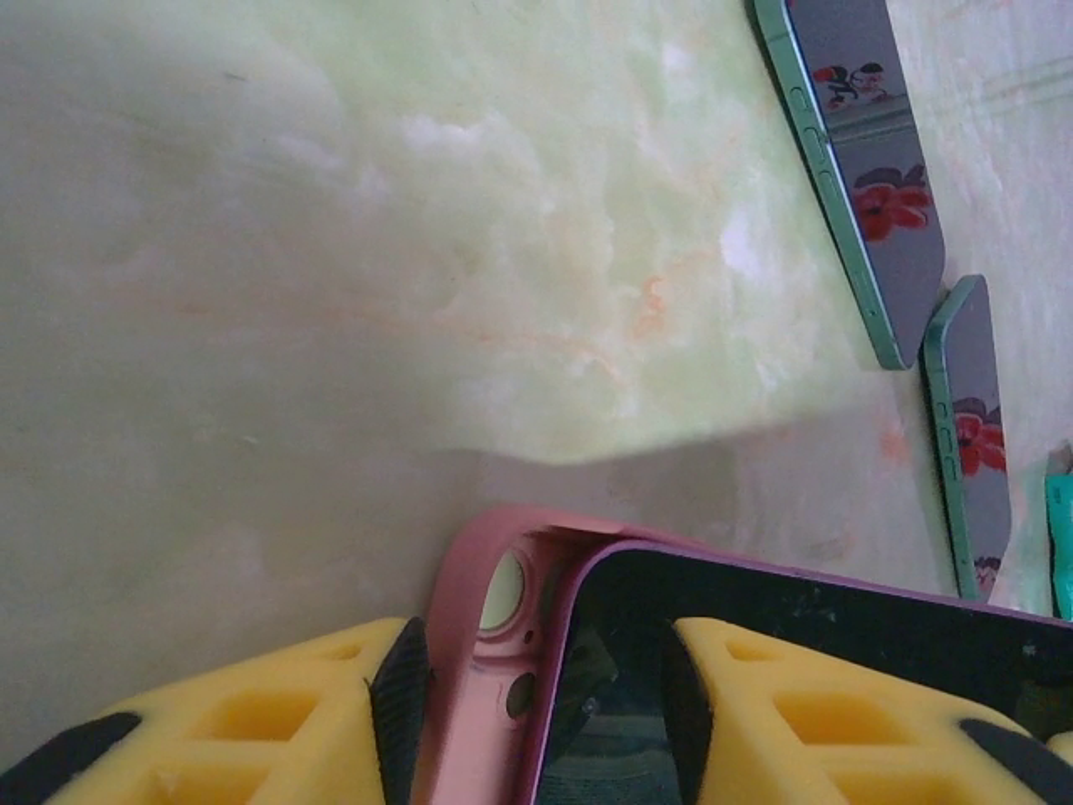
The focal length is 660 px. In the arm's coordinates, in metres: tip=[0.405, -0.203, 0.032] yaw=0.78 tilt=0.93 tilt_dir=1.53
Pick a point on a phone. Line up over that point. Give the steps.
Phone: at (832, 49)
Spot straight below the gripper: (513, 600)
Gap right in the image: about 0.112 m
Gap up in the image: about 0.136 m
Image right, in the arm's axes = (cos(yaw), sin(yaw)) = (cos(0.78), sin(0.78)) = (0.711, 0.703)
Image up, in the arm's axes = (-sin(yaw), cos(yaw)) = (-0.703, 0.711)
Move = gap right * image right + gap up * image up = 0.112 * (0.711, 0.703) + 0.136 * (-0.703, 0.711) = (-0.016, 0.175) m
Goal = tip + move = (0.405, -0.203) + (-0.016, 0.175) = (0.389, -0.028) m
Length of the move = sqrt((-0.016)^2 + 0.175^2) = 0.176 m
Lined up before moving (within 0.02 m)? 0.176 >= 0.02, so no
